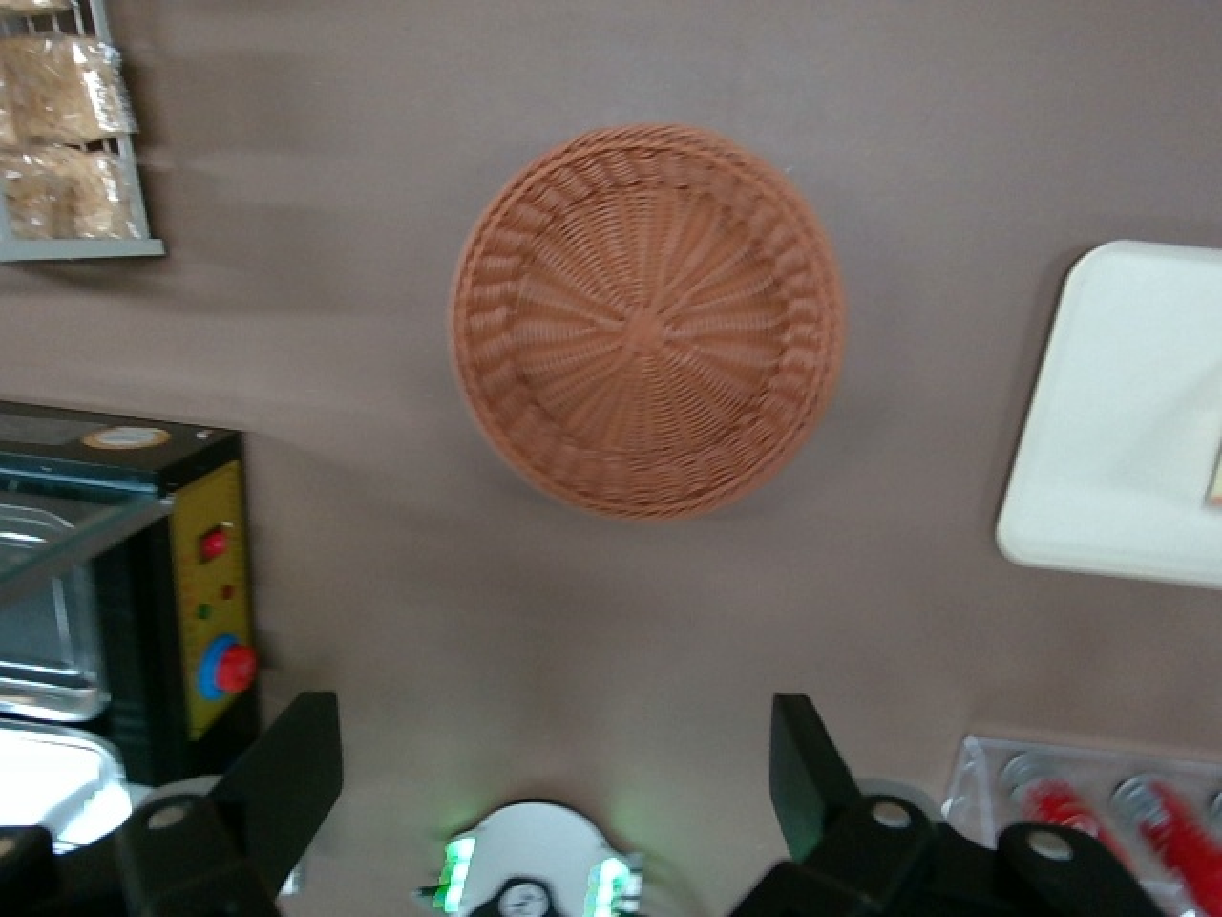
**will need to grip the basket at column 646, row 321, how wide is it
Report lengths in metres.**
About 0.292 m.

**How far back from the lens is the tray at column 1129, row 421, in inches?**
About 23.4 in.

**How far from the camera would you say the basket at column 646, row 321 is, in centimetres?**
About 59.0 cm.

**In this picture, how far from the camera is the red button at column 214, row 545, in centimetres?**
About 63.4 cm.

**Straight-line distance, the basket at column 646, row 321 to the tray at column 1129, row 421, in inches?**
About 15.7 in.

